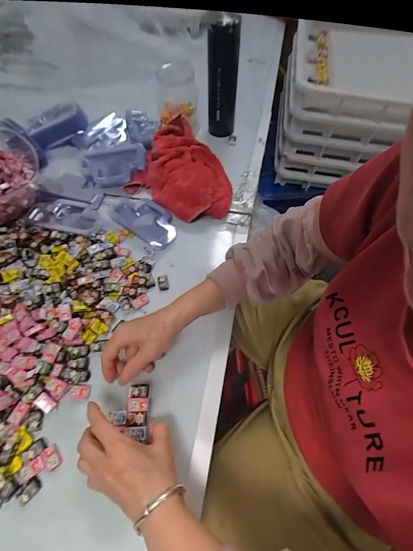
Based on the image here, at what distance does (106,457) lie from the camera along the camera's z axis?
30.6 centimetres

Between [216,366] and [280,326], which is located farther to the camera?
[280,326]

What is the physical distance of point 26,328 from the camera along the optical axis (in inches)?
16.76

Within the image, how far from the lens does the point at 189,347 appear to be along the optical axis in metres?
0.45

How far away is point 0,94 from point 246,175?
821 millimetres

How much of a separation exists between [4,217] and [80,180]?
161mm

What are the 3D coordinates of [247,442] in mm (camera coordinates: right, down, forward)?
(65, 262, 457)

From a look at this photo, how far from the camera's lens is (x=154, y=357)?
0.38 metres

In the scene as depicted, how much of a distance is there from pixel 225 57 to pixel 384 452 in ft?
2.23

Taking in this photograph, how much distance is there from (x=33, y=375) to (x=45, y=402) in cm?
4.1

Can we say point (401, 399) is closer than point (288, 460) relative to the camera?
Yes

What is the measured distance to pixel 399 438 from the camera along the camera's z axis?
0.715 feet

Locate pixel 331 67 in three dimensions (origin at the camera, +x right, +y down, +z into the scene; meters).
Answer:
(0.326, -0.543, 0.760)

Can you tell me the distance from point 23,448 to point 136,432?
0.15m

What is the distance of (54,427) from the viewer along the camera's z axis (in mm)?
394

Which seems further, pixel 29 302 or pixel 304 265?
pixel 29 302

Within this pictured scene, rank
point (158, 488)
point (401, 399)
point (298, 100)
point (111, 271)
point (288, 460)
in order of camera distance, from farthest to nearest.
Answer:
point (298, 100)
point (111, 271)
point (288, 460)
point (158, 488)
point (401, 399)

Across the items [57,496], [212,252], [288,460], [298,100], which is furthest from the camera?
[298,100]

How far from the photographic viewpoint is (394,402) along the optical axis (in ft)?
0.76

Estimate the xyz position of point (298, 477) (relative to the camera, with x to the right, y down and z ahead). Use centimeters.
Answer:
(13.0, 28.5, 41.2)

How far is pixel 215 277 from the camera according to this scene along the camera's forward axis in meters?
0.42

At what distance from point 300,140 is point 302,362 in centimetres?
62.8

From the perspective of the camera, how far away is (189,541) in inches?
10.34
